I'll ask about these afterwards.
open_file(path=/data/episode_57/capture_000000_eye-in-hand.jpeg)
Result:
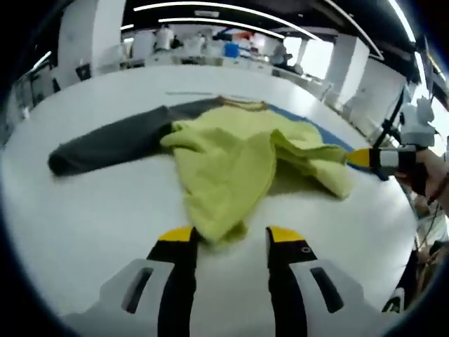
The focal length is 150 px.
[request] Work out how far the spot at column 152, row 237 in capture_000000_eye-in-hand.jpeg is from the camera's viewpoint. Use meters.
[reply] 0.107 m.
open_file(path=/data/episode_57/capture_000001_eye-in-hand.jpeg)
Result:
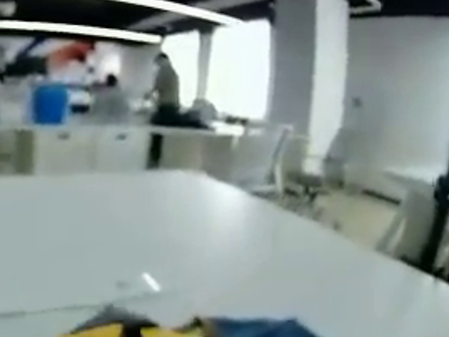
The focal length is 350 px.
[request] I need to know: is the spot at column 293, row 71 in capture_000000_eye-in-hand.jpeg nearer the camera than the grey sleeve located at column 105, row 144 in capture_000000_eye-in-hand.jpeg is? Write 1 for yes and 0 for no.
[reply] 0
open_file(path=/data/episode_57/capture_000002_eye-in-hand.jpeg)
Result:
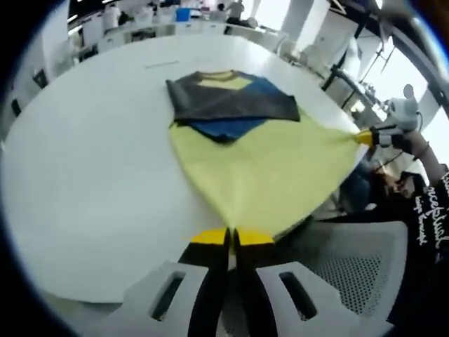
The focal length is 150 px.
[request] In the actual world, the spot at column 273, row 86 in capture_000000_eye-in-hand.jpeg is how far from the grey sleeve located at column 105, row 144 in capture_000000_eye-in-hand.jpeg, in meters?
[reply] 0.687 m.
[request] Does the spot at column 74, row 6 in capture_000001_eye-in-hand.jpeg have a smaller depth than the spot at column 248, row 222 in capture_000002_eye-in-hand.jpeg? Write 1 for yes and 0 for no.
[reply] 0
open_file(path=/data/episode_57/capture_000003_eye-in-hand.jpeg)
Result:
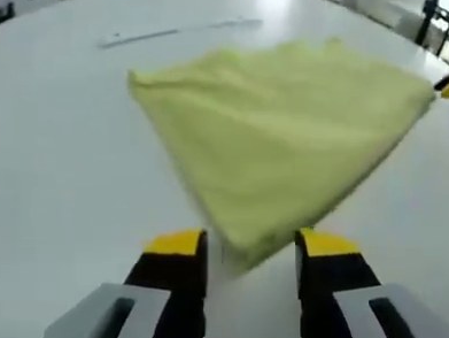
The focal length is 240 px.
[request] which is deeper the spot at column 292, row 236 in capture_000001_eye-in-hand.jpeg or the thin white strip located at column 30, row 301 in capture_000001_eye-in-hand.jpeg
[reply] The spot at column 292, row 236 in capture_000001_eye-in-hand.jpeg.
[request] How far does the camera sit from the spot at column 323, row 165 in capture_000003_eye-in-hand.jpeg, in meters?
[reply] 0.168 m.
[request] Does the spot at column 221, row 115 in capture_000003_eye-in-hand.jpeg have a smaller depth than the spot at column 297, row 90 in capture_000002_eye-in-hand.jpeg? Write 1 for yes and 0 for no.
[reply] 1
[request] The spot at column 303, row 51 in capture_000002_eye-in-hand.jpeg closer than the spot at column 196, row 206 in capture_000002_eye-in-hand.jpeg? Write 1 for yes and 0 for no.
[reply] 0
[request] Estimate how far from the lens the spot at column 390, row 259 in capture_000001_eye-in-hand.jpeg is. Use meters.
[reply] 0.609 m.
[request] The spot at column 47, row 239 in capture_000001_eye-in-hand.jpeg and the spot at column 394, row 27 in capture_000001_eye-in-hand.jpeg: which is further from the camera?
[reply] The spot at column 394, row 27 in capture_000001_eye-in-hand.jpeg.
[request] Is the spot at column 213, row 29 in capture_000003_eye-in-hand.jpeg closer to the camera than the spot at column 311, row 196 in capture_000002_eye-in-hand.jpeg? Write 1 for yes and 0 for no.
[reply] 0
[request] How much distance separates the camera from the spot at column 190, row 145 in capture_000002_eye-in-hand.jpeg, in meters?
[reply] 0.238 m.
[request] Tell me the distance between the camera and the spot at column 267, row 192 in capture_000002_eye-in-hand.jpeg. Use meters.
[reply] 0.208 m.
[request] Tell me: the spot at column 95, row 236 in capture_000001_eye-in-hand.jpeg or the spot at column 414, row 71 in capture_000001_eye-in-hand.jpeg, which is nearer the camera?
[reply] The spot at column 95, row 236 in capture_000001_eye-in-hand.jpeg.
